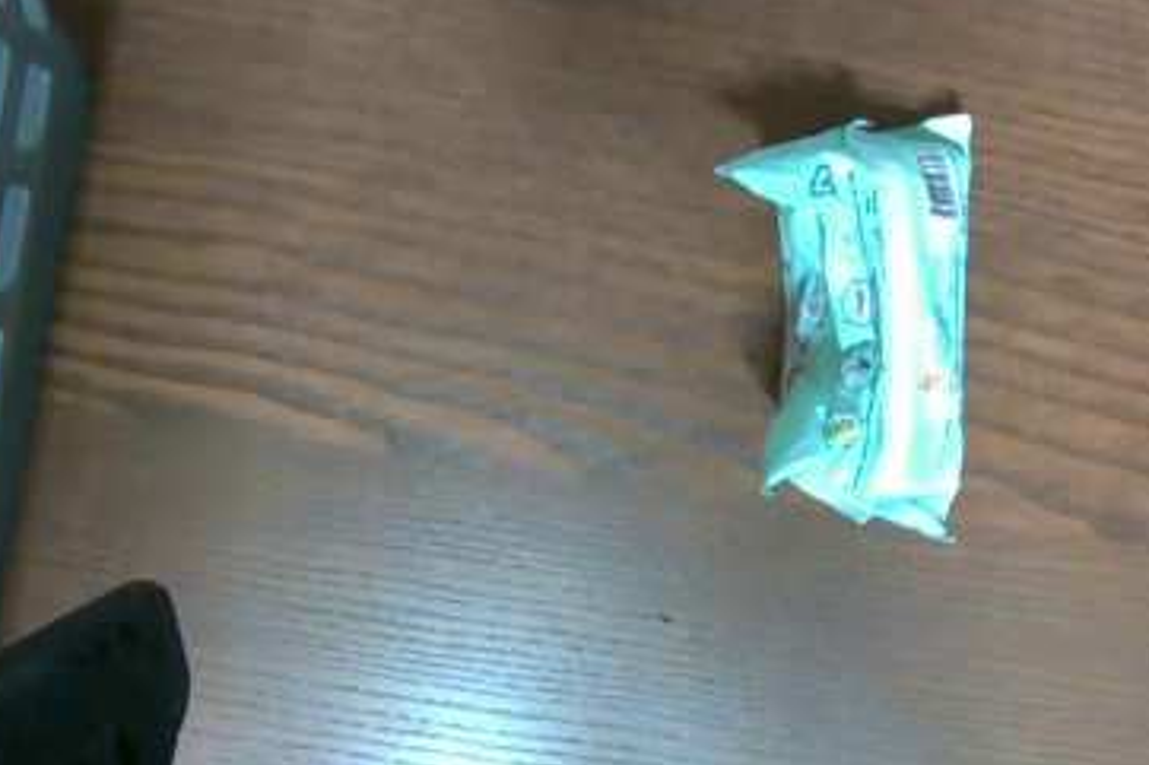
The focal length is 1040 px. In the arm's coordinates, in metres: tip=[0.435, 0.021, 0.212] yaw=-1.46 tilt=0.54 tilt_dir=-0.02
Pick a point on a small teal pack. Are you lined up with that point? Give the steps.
Small teal pack: pixel (864, 185)
Spot straight below the gripper: (610, 450)
Gap right in the image ≈ 0.067 m
Gap up in the image ≈ 0.075 m
Image right, in the arm's axes = (cos(yaw), sin(yaw)) = (cos(-1.46), sin(-1.46)) = (0.111, -0.994)
Image up, in the arm's axes = (-sin(yaw), cos(yaw)) = (0.994, 0.111)
Move = gap right × image right + gap up × image up = 0.067 × (0.111, -0.994) + 0.075 × (0.994, 0.111) = (0.082, -0.058) m
Goal = tip + move = (0.435, 0.021) + (0.082, -0.058) = (0.517, -0.037) m
Distance to move = √(0.082² + (-0.058)²) = 0.100 m
Lined up (within 0.02 m)? 0.100 ≥ 0.02, so no
